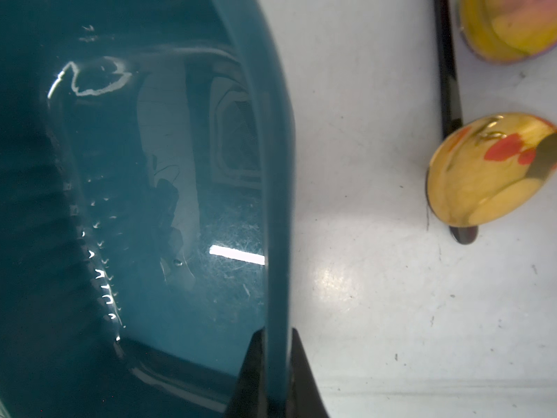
### Compute the depth of the spot at (x=393, y=14) in camera coordinates.
A. 0.06 m
B. 0.04 m
C. 0.09 m
D. 0.02 m
C

### am i right that the spot at (x=165, y=235) is further from camera than the spot at (x=372, y=232)
A. Yes
B. No
A

### From this vantage point, how far off is the spot at (x=181, y=113)?
A. 0.04 m
B. 0.12 m
C. 0.07 m
B

### Give me the depth of the spot at (x=228, y=133).
A. 0.26 m
B. 0.12 m
B

### Measure the straight-line distance from the spot at (x=372, y=232) to the spot at (x=165, y=235).
A. 0.12 m
B. 0.19 m
A

